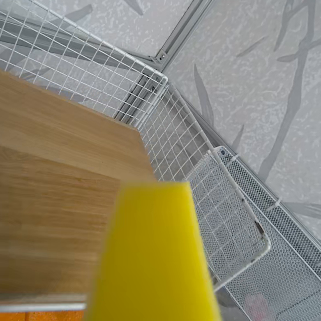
[request] I need the depth offset of pixel 187,5 relative to pixel 80,133, please. (Unit: cm) A rough figure will do.
[reply] 38
[request] I wonder if pixel 181,6 is further away from the camera than pixel 16,83.
[reply] yes
[request] What's farther from the viewpoint: pixel 282,171 or pixel 14,57?
[reply] pixel 282,171
